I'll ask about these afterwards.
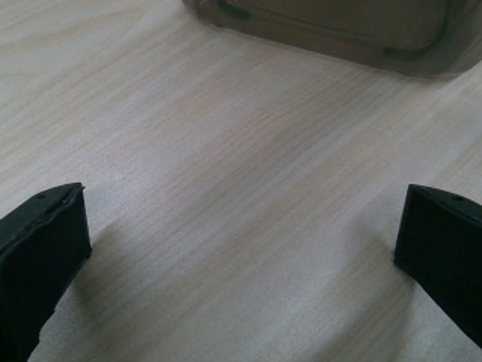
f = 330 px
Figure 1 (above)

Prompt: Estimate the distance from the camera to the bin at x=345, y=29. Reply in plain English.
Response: Maybe 5.7 in.

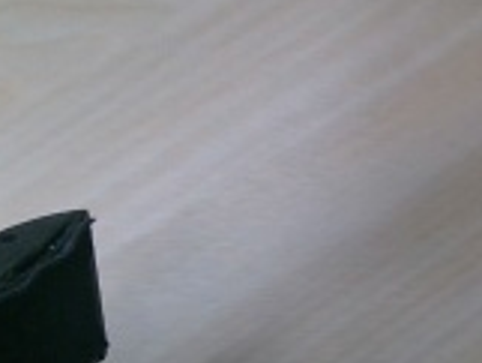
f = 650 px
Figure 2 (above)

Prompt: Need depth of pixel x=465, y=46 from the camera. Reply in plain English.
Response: The depth is 5.5 in.

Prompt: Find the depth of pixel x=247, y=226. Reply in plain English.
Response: It's about 5.1 in away.

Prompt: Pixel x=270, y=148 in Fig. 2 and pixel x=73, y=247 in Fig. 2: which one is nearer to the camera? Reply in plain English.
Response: That's pixel x=73, y=247 in Fig. 2.

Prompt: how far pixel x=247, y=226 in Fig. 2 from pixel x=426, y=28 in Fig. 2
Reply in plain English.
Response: 2.4 in or so.

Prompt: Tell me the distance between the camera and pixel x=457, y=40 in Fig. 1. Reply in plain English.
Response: Depth: 5.8 in.

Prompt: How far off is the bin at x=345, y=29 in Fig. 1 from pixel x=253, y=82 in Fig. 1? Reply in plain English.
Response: My estimate is 2.0 in.

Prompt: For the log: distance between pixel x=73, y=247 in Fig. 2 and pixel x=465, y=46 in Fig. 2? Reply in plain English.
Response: Roughly 3.9 in in a straight line.

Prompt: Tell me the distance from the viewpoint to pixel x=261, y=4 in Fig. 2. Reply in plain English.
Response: The camera is 6.0 in from pixel x=261, y=4 in Fig. 2.

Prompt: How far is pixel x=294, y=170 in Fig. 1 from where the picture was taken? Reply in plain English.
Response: Depth: 4.5 in.

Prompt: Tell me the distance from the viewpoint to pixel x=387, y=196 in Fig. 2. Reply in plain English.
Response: Pixel x=387, y=196 in Fig. 2 sits about 5.0 in away.

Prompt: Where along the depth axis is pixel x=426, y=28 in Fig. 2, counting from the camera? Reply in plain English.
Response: The camera is 5.7 in from pixel x=426, y=28 in Fig. 2.

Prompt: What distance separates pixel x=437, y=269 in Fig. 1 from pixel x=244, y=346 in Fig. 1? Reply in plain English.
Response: Best guess: 2.0 in.

